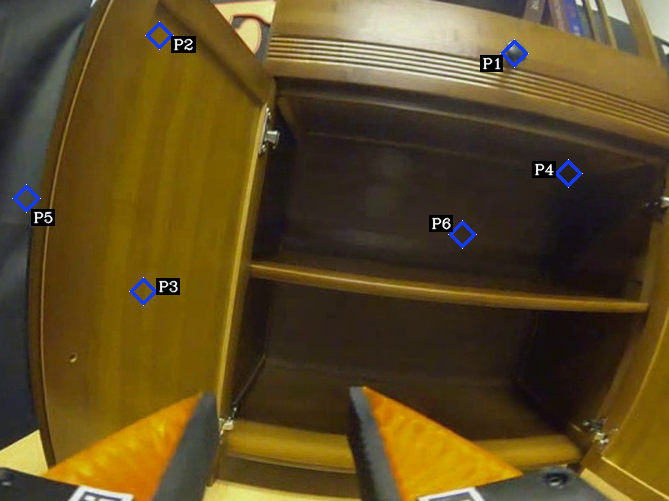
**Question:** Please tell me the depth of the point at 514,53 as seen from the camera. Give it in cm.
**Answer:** approx. 38.7 centimeters

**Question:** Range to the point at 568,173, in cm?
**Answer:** approx. 69.3 centimeters

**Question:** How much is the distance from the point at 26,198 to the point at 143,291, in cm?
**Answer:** approx. 80.3 centimeters

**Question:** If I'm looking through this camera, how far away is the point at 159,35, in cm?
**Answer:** approx. 17.8 centimeters

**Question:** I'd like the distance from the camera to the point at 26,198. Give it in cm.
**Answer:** approx. 73.7 centimeters

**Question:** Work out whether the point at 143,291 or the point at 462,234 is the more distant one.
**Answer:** the point at 462,234

